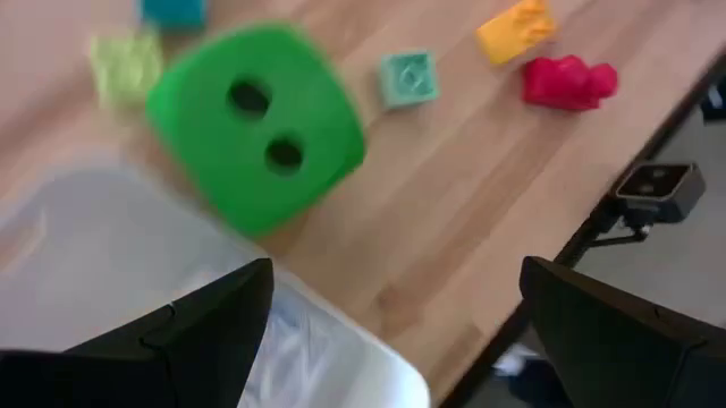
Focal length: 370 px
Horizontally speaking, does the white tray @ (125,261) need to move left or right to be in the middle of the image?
right
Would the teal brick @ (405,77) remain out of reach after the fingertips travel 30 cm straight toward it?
no
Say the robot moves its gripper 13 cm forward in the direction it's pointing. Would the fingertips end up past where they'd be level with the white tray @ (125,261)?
yes
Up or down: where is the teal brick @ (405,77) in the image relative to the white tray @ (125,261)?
up
